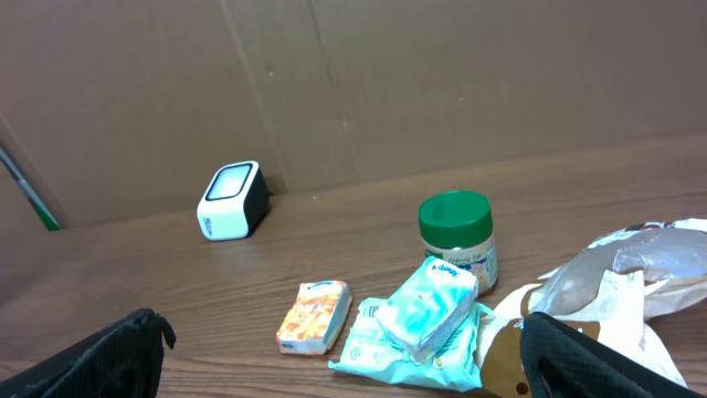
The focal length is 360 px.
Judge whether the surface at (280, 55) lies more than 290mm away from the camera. yes
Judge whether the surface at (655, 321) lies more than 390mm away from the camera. no
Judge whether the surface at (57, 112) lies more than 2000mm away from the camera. no
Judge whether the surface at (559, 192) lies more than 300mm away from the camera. yes
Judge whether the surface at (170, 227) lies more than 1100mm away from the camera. no
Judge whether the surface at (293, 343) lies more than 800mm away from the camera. no
